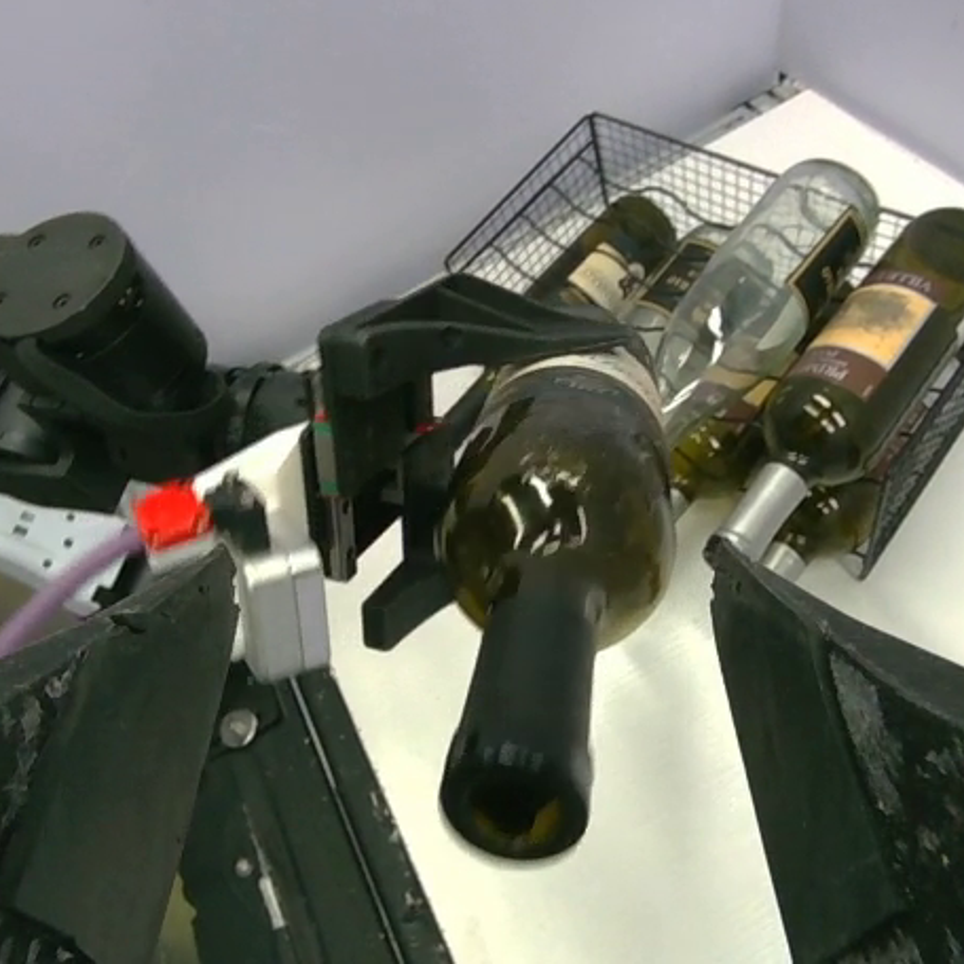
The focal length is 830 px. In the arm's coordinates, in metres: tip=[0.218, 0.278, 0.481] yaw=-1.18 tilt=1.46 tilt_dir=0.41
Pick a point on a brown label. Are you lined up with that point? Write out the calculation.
Brown label: pixel (878, 320)
Spot straight below the gripper: (516, 649)
Error right in the picture ≈ 0.180 m
Error up in the picture ≈ 0.279 m
Picture right, in the arm's axes = (cos(yaw), sin(yaw)) = (cos(-1.18), sin(-1.18)) = (0.381, -0.925)
Picture up, in the arm's axes = (-sin(yaw), cos(yaw)) = (0.925, 0.381)
Move = error right × picture right + error up × picture up = 0.180 × (0.381, -0.925) + 0.279 × (0.925, 0.381) = (0.327, -0.060) m
Target = tip + move = (0.218, 0.278) + (0.327, -0.060) = (0.545, 0.218) m
Length of the move = √(0.327² + (-0.060)²) = 0.332 m
Lined up (within 0.02 m)? 0.332 ≥ 0.02, so no
